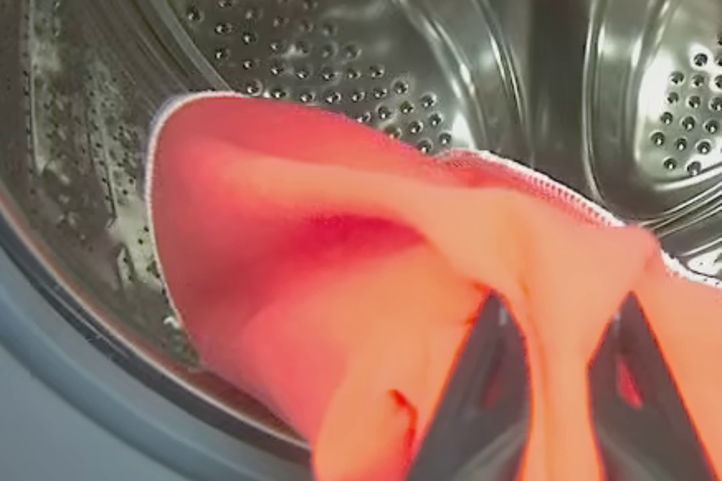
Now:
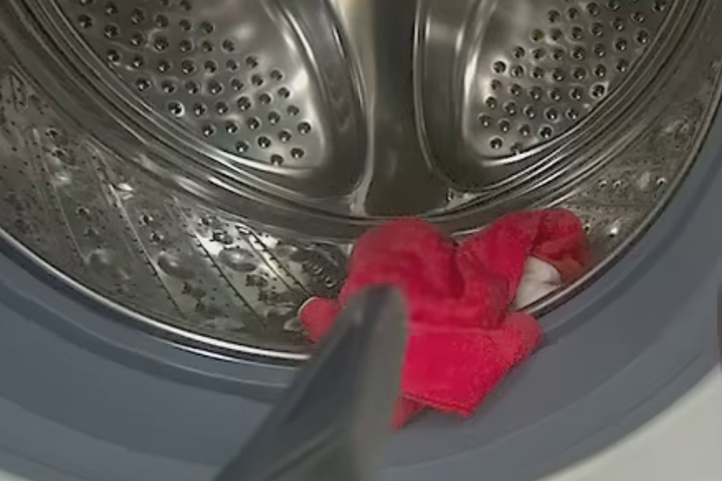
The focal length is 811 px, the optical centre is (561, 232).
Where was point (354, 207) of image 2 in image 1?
hidden
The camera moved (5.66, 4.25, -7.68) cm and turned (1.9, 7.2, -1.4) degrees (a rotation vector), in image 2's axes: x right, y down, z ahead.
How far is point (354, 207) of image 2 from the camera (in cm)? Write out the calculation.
Same point in image 1: hidden, so can't triangulate
Depth by eye ≈ 62.3 cm
